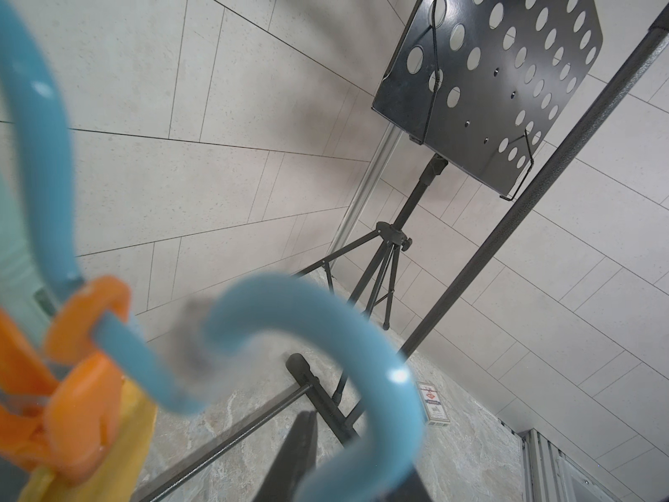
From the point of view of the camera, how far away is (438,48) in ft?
1.01

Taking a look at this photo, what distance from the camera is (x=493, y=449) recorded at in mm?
614

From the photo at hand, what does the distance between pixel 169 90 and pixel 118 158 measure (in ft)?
0.27

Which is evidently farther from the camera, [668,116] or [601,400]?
[601,400]

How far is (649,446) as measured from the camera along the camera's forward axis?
0.60 meters

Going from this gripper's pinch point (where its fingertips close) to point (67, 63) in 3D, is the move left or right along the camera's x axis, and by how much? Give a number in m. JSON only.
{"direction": "left", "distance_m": 0.205}

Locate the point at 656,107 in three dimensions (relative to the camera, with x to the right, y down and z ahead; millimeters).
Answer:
(600, -249, 507)

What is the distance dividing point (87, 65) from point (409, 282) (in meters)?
0.76

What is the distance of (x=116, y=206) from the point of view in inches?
12.47

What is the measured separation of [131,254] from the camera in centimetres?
36.4

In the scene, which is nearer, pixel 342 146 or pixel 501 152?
pixel 501 152

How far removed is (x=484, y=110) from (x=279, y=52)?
283mm

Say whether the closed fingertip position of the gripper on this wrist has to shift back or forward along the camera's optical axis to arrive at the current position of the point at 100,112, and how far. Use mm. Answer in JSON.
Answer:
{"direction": "forward", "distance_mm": 167}

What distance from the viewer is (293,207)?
596 millimetres

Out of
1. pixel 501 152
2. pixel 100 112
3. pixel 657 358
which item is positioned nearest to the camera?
pixel 100 112

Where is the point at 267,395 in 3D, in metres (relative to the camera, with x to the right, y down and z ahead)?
(-0.116, 0.237, 0.482)

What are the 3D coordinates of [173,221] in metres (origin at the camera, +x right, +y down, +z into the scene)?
(-0.214, -0.036, 0.387)

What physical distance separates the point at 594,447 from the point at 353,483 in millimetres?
974

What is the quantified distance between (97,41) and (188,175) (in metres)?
0.15

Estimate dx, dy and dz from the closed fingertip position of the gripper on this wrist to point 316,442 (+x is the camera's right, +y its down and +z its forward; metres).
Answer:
(-0.009, -0.003, -0.014)

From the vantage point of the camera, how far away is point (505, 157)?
47.2 centimetres

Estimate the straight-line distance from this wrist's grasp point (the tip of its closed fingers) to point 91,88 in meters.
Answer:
0.31

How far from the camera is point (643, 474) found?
61.0 centimetres

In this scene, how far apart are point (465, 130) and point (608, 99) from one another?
0.18 metres

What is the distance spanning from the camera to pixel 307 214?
66.3 centimetres

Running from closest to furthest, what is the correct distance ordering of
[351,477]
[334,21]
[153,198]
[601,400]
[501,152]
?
1. [351,477]
2. [153,198]
3. [334,21]
4. [501,152]
5. [601,400]

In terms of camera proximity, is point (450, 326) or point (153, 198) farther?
point (450, 326)
